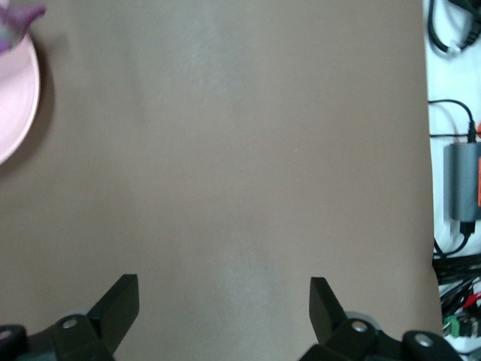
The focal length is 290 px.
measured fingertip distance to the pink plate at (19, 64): 28.7 centimeters
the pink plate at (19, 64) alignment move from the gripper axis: 20.1 centimeters to the left, then 16.5 centimeters up
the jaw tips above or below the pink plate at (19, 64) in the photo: below
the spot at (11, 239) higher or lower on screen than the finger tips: higher
